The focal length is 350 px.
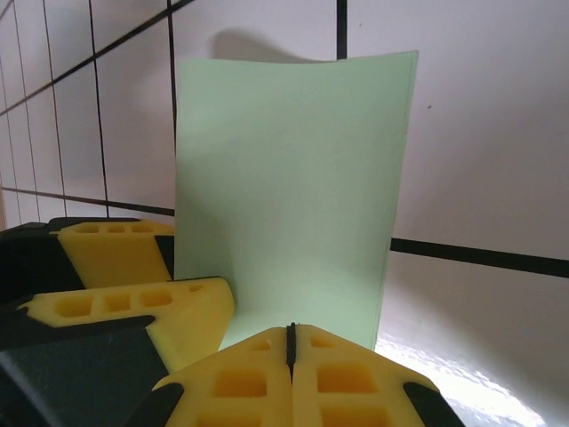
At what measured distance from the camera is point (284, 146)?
0.129 meters

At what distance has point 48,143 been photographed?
33.5cm

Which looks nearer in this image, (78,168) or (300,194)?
(300,194)

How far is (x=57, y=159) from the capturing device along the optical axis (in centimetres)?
32.1

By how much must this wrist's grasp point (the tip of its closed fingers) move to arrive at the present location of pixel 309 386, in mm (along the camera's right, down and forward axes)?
(3, -4, -30)

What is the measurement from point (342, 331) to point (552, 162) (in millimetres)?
78

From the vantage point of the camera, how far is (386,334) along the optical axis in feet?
0.360

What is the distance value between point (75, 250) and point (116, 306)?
54mm

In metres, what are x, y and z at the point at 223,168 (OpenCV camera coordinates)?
(-0.027, -0.021, 0.154)

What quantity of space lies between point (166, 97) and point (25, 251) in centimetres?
9.6

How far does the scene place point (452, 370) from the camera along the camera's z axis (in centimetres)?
9.7

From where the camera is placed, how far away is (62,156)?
307 mm

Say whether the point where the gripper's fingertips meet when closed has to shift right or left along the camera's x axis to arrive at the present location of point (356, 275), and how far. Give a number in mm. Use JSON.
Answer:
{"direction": "right", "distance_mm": 22}

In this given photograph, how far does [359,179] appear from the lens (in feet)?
0.359

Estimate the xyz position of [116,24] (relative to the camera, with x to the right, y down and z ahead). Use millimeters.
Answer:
(-101, -116, 210)

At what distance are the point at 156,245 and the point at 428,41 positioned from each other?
13.5 centimetres

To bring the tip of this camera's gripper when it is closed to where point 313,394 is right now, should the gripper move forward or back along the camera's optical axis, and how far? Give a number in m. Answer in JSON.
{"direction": "back", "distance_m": 0.033}

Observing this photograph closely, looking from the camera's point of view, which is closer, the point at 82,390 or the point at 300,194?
the point at 82,390

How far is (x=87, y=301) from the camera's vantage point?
0.357ft

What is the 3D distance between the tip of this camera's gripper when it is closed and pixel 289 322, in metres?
0.045

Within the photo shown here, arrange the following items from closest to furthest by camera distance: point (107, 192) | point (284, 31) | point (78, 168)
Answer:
point (284, 31) < point (107, 192) < point (78, 168)

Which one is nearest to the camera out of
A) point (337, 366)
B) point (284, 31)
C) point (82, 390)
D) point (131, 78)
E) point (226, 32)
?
point (337, 366)

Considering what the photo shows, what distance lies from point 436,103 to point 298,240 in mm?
65

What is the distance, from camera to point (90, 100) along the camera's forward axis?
25.0 cm

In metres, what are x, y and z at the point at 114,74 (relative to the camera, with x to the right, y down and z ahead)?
(-0.107, -0.090, 0.219)

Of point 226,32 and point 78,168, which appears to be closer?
point 226,32

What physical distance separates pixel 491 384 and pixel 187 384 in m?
0.077
